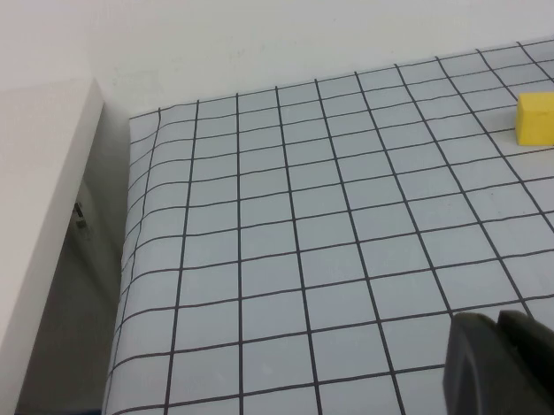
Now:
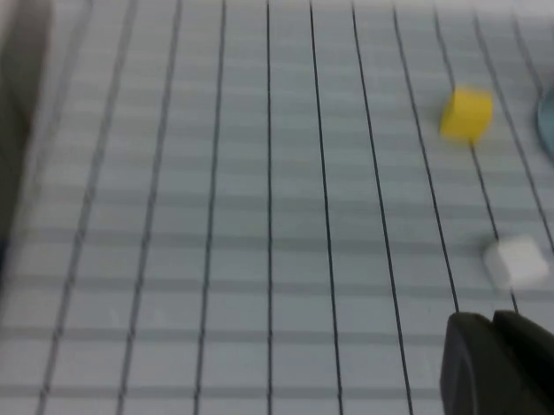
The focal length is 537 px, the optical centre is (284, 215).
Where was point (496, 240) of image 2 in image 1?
out of view
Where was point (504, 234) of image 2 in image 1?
out of view
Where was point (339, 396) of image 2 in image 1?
hidden
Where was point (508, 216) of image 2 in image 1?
out of view
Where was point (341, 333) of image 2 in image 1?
hidden
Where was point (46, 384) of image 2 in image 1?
out of view
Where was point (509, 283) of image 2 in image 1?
out of view
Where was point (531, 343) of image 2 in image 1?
on the gripper
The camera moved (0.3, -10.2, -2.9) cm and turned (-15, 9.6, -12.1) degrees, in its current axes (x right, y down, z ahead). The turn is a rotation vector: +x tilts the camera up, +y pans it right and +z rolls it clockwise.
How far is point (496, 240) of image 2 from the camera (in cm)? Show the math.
Same point in image 1: out of view, so can't triangulate
Estimated depth ~ 51.5 cm
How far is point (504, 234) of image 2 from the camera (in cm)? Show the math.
Same point in image 1: out of view, so can't triangulate
Estimated depth ~ 51.6 cm
